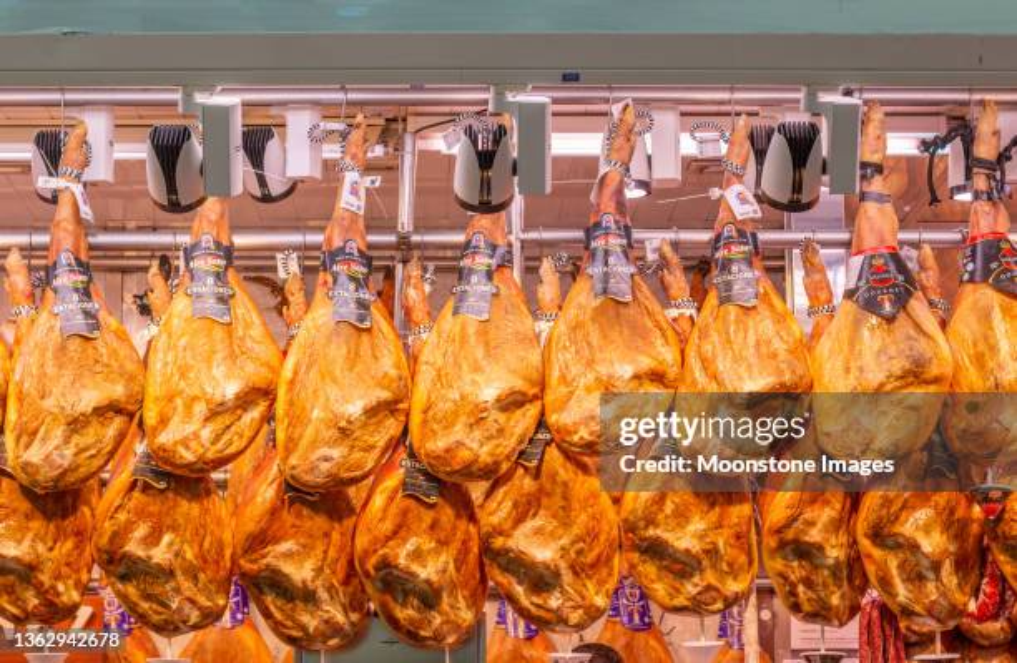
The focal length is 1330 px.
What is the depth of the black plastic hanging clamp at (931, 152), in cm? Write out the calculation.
Edges: (954, 120), (954, 196)
Actual span ≈ 20.1 cm
Span in the image = 196 - 120 = 76 px
Depth = focal length * actual span / span in the image = 1330 * 20.1 / 76 = 351.8 cm
